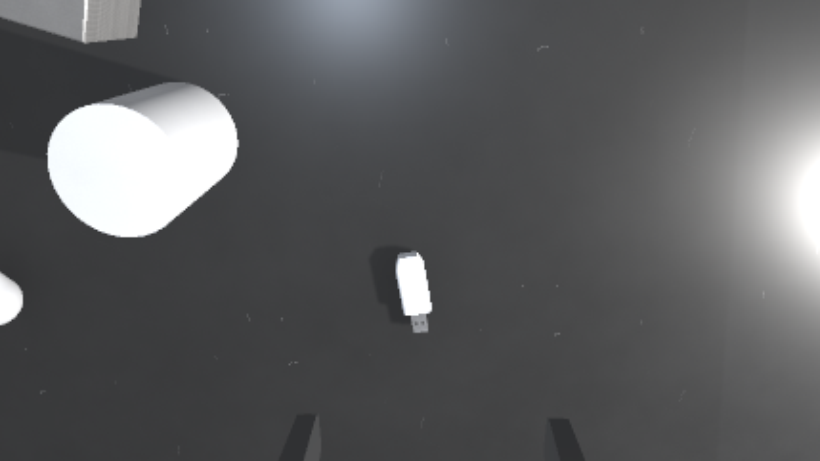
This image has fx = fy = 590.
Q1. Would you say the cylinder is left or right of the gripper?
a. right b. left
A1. b.

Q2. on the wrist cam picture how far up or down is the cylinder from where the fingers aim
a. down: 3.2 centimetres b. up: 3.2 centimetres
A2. b.

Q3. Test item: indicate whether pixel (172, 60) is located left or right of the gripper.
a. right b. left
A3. b.

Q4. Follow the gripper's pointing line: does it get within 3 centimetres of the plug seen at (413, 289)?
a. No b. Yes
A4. a.

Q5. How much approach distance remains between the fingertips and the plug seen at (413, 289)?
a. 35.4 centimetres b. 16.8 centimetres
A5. b.

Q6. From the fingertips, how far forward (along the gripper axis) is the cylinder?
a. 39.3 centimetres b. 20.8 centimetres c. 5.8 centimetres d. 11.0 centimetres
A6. d.

